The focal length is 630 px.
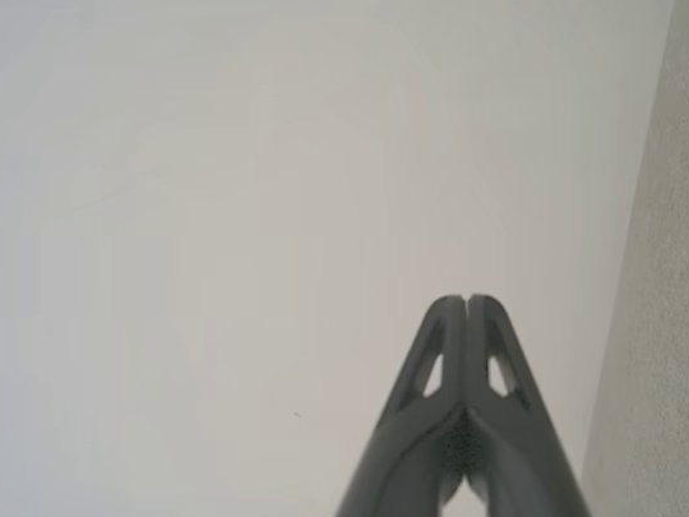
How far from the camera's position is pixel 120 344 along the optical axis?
72.7 centimetres

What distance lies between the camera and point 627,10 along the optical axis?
51.0cm

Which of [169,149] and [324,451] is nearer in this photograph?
[169,149]

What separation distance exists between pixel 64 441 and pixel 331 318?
0.353 metres

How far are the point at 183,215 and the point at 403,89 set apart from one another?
0.247 metres

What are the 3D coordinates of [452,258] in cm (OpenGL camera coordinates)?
(11.4, -0.1, -65.3)

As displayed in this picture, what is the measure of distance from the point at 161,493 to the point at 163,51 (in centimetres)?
54.0

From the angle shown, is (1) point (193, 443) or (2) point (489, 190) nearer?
(2) point (489, 190)

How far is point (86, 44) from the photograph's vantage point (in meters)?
0.569

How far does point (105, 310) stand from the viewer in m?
0.706

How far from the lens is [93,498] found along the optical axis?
2.783ft

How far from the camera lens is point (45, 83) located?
1.936 feet

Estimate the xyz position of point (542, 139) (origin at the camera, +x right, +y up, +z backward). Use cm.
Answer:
(19.1, 11.4, -57.9)

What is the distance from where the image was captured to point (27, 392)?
0.770 metres

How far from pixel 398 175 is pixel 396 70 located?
0.103 meters

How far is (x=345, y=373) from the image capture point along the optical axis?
729 millimetres

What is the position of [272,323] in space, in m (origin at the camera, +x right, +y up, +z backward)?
(-0.073, -0.069, -0.705)

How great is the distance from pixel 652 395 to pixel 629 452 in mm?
72

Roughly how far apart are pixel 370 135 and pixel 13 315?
1.370 feet

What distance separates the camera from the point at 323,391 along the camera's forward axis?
73.9 cm

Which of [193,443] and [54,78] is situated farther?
[193,443]
